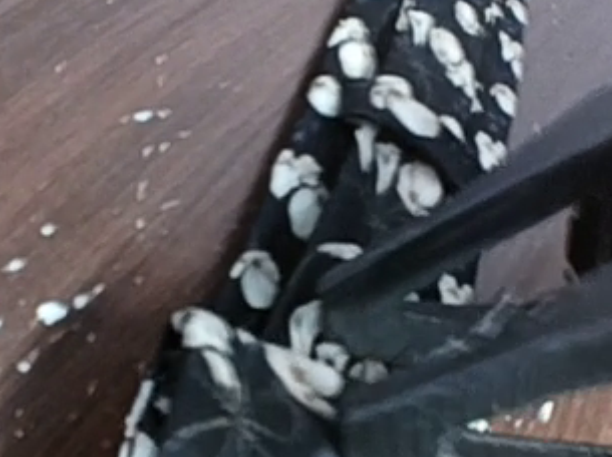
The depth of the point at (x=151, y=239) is 13.6 cm.
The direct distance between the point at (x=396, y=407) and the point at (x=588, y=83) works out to 23.9 cm.
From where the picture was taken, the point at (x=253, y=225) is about 14.7 cm away.
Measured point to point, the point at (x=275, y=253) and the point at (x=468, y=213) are 4.4 cm apart.
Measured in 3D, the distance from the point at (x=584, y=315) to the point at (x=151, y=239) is 8.7 cm.
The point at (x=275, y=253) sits 14.5 cm from the camera.
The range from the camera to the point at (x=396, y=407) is 9.2 cm.
